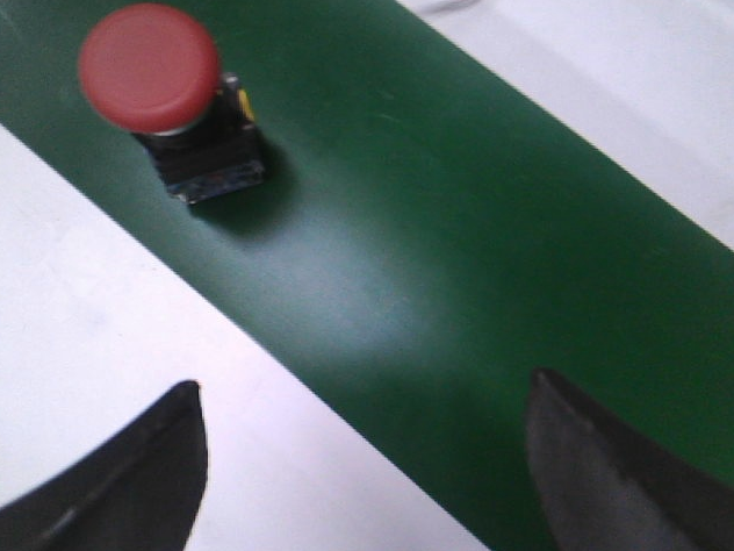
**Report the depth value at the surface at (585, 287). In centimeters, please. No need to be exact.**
22 centimeters

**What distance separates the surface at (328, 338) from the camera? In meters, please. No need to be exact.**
0.22 meters

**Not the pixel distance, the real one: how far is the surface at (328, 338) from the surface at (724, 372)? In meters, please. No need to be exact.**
0.15 meters

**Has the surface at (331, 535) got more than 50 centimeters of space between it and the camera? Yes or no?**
No

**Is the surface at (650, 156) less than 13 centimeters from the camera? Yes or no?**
No

